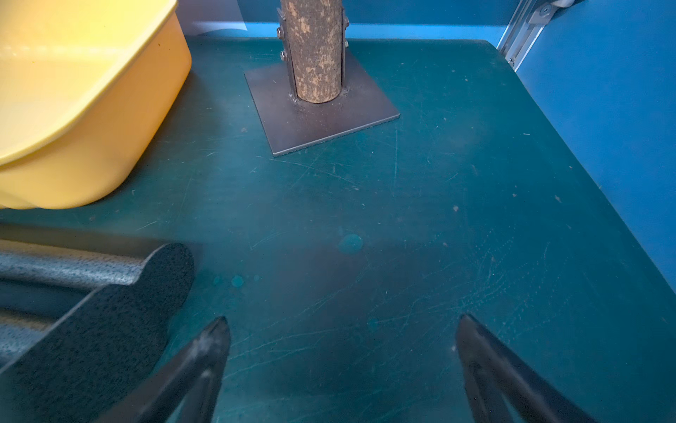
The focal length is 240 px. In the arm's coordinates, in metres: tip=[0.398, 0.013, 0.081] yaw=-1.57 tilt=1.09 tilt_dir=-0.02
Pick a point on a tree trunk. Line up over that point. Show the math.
Tree trunk: pixel (314, 51)
Going straight down, the gripper lands at: (341, 357)
Error right in the image ≈ -0.027 m
Error up in the image ≈ 0.220 m
Image right, in the arm's axes = (cos(yaw), sin(yaw)) = (cos(-1.57), sin(-1.57)) = (0.001, -1.000)
Image up, in the arm's axes = (-sin(yaw), cos(yaw)) = (1.000, 0.001)
Move = error right * image right + error up * image up = -0.027 * (0.001, -1.000) + 0.220 * (1.000, 0.001) = (0.220, 0.027) m
Goal = tip + move = (0.398, 0.013) + (0.220, 0.027) = (0.618, 0.040) m
Length of the move = sqrt(0.220^2 + 0.027^2) = 0.222 m
Lined up to begin with (within 0.02 m)? 0.222 >= 0.02, so no
